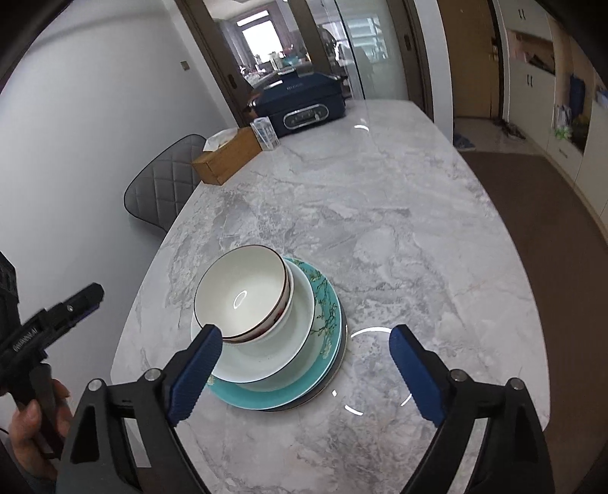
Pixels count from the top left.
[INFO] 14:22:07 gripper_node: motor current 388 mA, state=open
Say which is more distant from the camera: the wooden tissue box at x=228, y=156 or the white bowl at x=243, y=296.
The wooden tissue box

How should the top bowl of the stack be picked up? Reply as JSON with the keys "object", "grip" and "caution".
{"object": "top bowl", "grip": "hold it gently by the rim and lift straight up", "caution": "move slowly so the dishes underneath don't shift or chip"}

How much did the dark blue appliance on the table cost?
I can't tell what the appliance cost from a photo.

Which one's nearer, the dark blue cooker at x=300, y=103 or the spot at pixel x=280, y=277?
The spot at pixel x=280, y=277

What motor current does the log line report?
388 mA

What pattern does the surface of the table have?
The table has a grey and white marbled pattern with irregular veins.

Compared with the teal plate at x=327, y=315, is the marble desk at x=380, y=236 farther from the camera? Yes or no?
Yes

